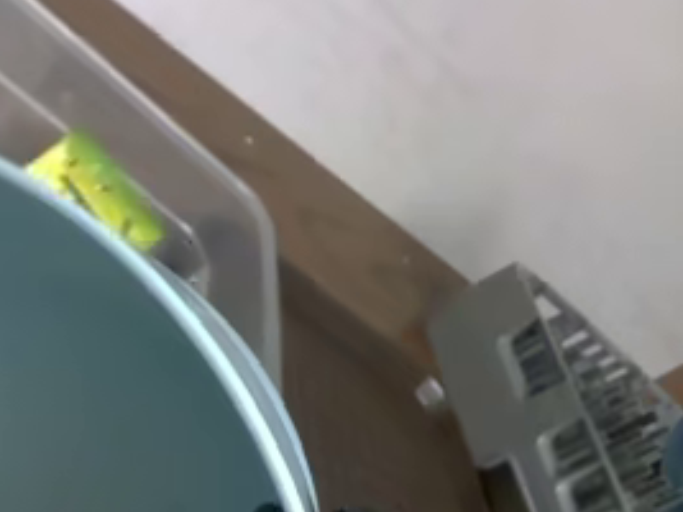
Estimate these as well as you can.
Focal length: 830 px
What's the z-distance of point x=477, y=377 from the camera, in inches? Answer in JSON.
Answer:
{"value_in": 27.8}
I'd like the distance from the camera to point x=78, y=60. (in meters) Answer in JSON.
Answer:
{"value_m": 0.320}
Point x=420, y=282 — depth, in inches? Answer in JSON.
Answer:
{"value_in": 32.1}
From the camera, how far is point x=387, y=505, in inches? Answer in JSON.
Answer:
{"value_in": 20.5}
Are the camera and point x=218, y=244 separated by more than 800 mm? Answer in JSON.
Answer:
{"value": false}
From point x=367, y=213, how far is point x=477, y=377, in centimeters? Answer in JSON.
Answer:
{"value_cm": 19.1}
